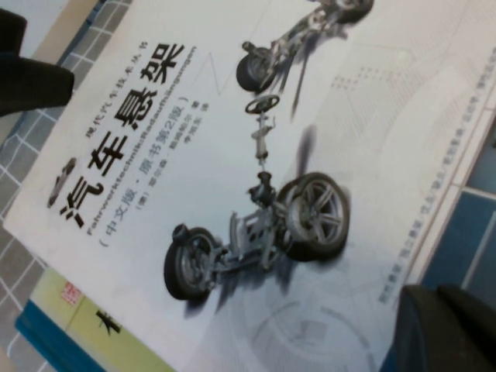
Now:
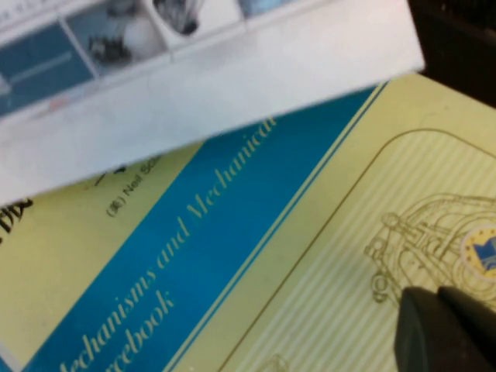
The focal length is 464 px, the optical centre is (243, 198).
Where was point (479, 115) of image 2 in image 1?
out of view
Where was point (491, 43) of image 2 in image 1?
out of view
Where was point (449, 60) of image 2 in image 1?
out of view
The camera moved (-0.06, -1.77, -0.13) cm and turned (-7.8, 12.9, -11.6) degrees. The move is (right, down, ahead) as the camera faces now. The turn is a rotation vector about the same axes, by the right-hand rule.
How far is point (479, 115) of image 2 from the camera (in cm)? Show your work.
In image 1: out of view, so can't triangulate
Estimated depth ≈ 16.3 cm
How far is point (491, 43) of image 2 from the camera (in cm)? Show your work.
In image 1: out of view, so can't triangulate
Estimated depth ≈ 19.0 cm
